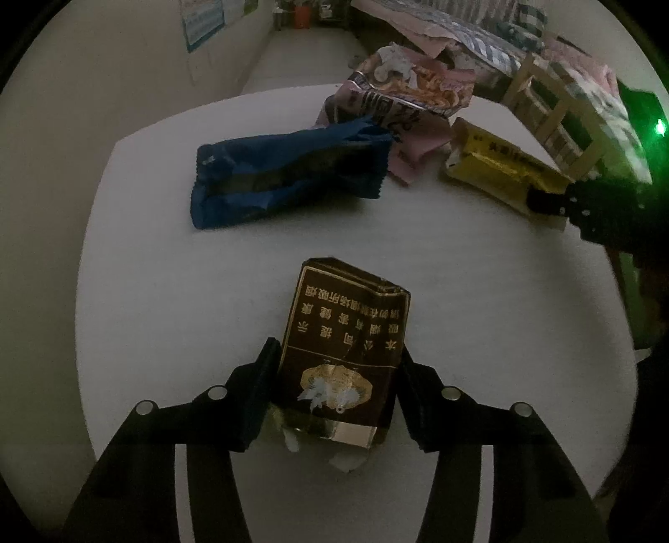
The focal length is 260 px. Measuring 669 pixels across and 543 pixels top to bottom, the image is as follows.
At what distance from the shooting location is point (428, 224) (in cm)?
16.5

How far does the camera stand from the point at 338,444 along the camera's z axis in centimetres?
11.2

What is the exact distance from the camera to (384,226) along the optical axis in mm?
160

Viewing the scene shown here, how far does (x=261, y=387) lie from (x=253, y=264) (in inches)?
3.05

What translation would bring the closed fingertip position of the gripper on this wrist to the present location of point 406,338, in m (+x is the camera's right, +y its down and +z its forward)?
(0.040, -0.003, 0.005)

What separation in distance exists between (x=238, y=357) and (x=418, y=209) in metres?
0.148

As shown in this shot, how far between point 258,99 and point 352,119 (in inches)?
4.97

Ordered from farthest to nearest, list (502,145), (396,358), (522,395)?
(502,145) → (522,395) → (396,358)

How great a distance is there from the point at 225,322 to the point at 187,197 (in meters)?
0.098

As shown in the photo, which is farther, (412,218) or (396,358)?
(412,218)

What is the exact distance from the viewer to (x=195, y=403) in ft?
0.227

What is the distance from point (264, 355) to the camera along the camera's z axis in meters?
0.100

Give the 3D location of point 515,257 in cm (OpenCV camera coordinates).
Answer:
(14.0, -1.8, 16.4)

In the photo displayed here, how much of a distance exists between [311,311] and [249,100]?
0.763 ft

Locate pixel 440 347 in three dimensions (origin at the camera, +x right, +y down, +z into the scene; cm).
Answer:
(6.0, 3.8, 13.5)

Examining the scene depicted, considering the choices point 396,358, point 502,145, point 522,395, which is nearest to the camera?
point 396,358

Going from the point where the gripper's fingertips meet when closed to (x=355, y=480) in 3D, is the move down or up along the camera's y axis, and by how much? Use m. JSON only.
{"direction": "down", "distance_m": 0.070}

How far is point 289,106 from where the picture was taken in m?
0.203

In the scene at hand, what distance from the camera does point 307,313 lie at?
0.106m

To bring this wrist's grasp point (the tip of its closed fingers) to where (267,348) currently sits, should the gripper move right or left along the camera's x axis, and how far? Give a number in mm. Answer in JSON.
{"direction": "left", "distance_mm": 29}

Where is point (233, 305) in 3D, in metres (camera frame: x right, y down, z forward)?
(-0.056, 0.013, 0.134)

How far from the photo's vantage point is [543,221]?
0.608 ft

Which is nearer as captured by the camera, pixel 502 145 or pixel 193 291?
pixel 193 291

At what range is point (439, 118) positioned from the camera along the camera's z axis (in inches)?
5.22

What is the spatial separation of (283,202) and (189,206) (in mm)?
72

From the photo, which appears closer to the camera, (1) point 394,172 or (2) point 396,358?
(2) point 396,358

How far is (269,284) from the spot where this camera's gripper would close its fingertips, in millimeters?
49
